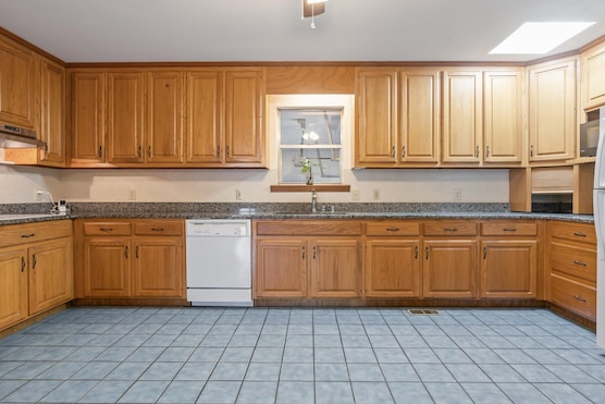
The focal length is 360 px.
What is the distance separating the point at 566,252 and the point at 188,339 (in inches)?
127

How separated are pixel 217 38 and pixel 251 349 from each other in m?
2.55

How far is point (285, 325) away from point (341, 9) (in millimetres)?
2484

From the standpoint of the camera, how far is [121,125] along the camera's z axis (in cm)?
371

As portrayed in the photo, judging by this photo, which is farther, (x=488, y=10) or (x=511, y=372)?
(x=488, y=10)

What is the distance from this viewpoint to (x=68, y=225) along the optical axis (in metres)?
3.42

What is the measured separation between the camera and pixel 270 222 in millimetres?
3445

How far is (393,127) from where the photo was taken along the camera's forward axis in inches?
144

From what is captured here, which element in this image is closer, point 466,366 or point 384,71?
point 466,366

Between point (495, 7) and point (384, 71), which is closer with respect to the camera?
point (495, 7)

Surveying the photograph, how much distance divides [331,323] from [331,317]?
170 mm

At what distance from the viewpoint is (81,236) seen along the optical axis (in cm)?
349

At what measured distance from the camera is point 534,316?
3199 mm

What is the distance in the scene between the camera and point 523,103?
11.9 ft

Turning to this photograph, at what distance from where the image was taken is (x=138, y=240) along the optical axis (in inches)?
137

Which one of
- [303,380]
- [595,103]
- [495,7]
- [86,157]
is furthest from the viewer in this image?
[86,157]

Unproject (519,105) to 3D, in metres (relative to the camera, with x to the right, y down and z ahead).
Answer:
(2.19, -0.98, 3.65)

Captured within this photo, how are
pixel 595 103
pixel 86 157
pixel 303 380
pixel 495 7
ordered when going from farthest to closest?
pixel 86 157, pixel 595 103, pixel 495 7, pixel 303 380

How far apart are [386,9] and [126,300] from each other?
3426 millimetres

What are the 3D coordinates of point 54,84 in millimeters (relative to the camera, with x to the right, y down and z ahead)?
(-2416, -1146, 3574)

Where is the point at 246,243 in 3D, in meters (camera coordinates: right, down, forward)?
(-0.53, 0.40, 3.45)

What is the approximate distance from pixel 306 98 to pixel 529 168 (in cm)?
240

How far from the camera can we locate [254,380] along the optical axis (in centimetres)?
205
